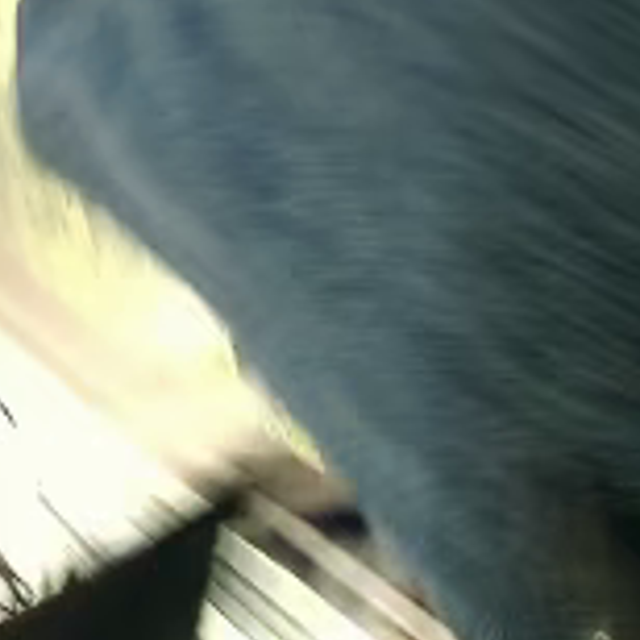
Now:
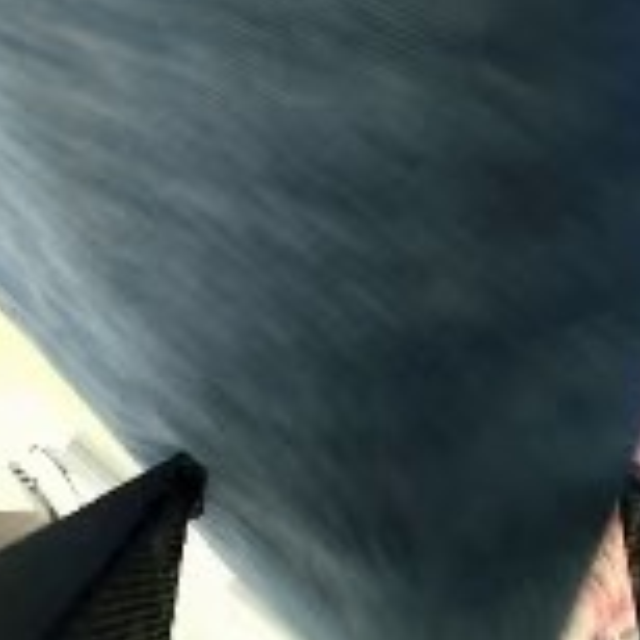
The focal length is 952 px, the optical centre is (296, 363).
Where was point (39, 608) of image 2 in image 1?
on the gripper
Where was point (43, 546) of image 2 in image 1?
on the gripper
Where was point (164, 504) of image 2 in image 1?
on the gripper
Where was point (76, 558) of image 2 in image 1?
on the gripper
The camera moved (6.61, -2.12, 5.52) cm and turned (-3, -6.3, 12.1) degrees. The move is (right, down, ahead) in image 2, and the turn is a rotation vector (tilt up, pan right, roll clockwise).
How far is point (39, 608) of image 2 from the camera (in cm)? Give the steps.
Same point in image 1: it moves with the camera, so can't triangulate
Depth by eye ≈ 11.0 cm
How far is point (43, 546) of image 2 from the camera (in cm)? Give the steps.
Same point in image 1: it moves with the camera, so can't triangulate
Depth by eye ≈ 12.6 cm
